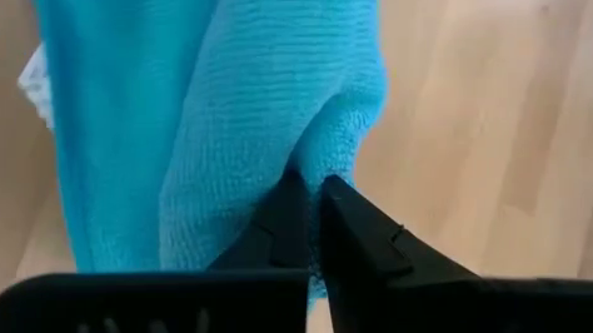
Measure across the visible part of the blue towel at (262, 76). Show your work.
Physical size ≈ 9.5 cm
Edge pixels: (52, 99), (382, 63)
Apparent size = sqrt((382 - 52)^2 + (99 - 63)^2) = 332 px
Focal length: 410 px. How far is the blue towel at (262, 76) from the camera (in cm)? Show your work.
Distance = focal length * physical size / apparent size = 410 * 9.5 / 332 = 11.7 cm
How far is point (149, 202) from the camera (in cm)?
12.2
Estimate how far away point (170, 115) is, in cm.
12.5
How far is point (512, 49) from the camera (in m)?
0.244
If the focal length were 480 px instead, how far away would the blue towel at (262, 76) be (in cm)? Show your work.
Distance = focal length * physical size / apparent size = 480 * 9.5 / 332 = 13.7 cm
